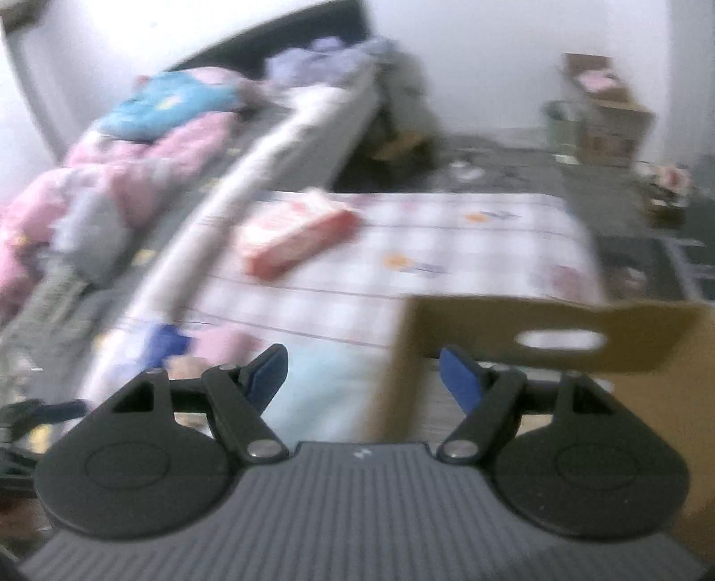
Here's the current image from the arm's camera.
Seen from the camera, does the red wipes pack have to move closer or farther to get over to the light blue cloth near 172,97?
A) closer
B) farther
B) farther
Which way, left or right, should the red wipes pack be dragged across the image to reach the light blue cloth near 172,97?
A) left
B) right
A) left
